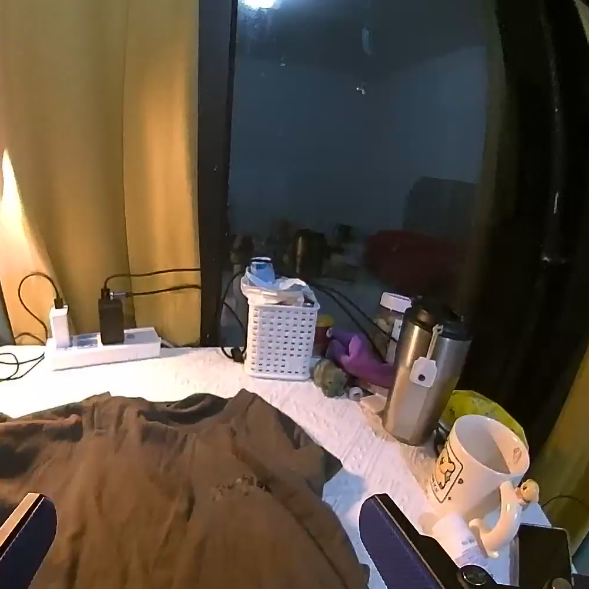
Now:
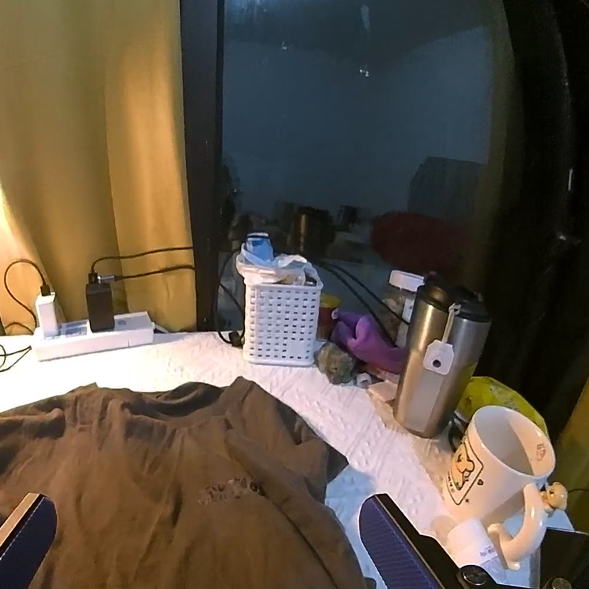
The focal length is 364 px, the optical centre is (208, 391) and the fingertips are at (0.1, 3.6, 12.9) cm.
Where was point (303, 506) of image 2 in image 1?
[304, 502]
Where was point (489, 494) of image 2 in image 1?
[469, 492]
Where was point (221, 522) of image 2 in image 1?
[231, 516]
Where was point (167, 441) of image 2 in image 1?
[180, 445]
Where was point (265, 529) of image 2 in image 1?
[271, 522]
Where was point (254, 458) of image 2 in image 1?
[260, 459]
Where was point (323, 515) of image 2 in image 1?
[322, 509]
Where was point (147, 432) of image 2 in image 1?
[161, 436]
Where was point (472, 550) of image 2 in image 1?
[454, 540]
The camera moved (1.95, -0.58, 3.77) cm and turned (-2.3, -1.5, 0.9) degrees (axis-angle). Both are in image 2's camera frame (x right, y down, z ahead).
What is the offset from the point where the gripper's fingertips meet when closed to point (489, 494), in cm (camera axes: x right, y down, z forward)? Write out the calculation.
Same point in image 1: (469, 492)
Lens distortion: too large to triangulate
Estimated depth ≈ 22.5 cm
Right of the camera ≈ 23.2 cm
Down from the camera ≈ 8.5 cm
From the fingertips = (right, down, depth) − fingertips = (23.2, 8.5, 22.5) − (0.1, 3.6, 12.9) = (23.1, 4.9, 9.6) cm
If I closed now, would that point be between the fingertips? no
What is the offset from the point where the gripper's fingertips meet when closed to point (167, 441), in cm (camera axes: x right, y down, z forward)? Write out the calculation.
Same point in image 1: (180, 445)
Lens distortion: small
Corrected for the turn = (180, 445) rotated by (2.3, 1.5, -0.9) degrees = (190, 430)
Disparity in x = 190 − 167 = 23 px
Pixels from centre = 190 − 208 = -18 px
Depth = (focal length × move right − pixels from centre × move ahead) / disparity = (364 × 1.95 − (-18) × 3.77) / 23 = (709.8 − (-67.86)) / 23 = 777.66 / 23 = 33.8 cm
Right of the camera = (x − centre x) × depth / focal length = (167 − 208) × 33.8 / 364 = -3.8 cm
Down from the camera = (y − centre y) × depth / focal length = (441 − 391) × 33.8 / 364 = 4.6 cm
From the fingertips = (right, down, depth) − fingertips = (-3.8, 4.6, 33.8) − (0.1, 3.6, 12.9) = (-3.9, 1.0, 20.9) cm
If I closed now, would that point be between the fingertips? no
